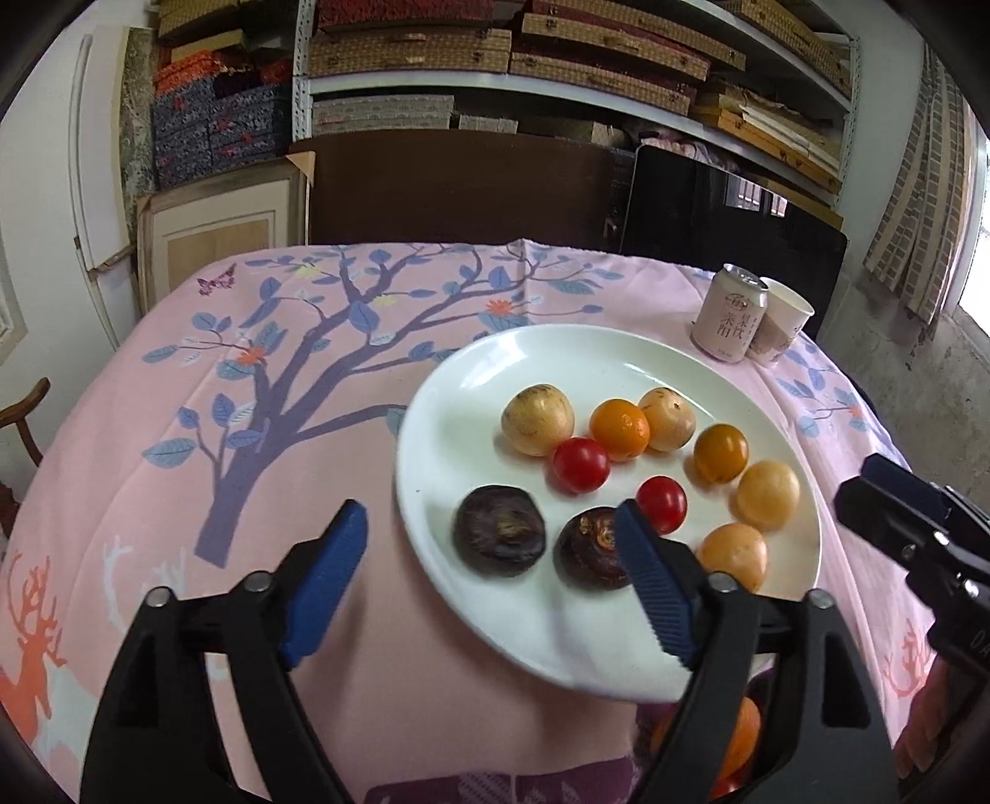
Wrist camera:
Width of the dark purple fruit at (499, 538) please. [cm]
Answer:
4.0 cm.
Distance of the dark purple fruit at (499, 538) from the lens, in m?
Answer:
0.153 m.
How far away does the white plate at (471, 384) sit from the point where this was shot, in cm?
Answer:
23.4 cm.
